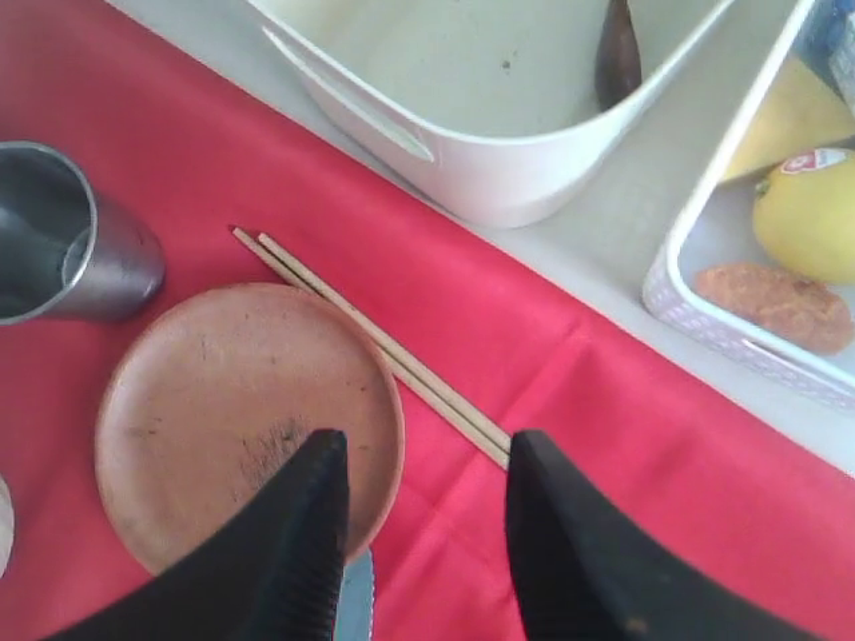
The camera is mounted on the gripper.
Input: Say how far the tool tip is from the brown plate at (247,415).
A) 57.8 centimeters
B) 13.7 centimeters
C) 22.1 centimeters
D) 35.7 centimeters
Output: C) 22.1 centimeters
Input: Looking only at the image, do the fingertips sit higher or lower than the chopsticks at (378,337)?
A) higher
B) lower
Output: B) lower
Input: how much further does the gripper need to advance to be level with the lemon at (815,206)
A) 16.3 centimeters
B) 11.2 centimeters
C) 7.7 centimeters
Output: A) 16.3 centimeters
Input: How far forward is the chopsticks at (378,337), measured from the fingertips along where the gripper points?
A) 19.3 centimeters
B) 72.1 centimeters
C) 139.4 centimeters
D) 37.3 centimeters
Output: A) 19.3 centimeters
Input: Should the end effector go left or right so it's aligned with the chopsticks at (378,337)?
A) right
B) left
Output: B) left
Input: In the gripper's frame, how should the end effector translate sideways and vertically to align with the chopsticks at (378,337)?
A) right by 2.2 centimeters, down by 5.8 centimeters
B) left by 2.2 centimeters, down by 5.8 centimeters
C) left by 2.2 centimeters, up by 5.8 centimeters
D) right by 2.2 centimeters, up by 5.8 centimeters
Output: B) left by 2.2 centimeters, down by 5.8 centimeters
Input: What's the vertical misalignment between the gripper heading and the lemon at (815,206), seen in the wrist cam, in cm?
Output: up by 1.3 centimeters
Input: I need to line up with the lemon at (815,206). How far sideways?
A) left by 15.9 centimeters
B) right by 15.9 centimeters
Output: B) right by 15.9 centimeters
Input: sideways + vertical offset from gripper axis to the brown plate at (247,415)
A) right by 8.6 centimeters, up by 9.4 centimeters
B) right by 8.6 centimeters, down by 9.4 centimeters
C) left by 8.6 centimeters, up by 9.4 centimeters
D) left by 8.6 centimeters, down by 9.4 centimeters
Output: D) left by 8.6 centimeters, down by 9.4 centimeters
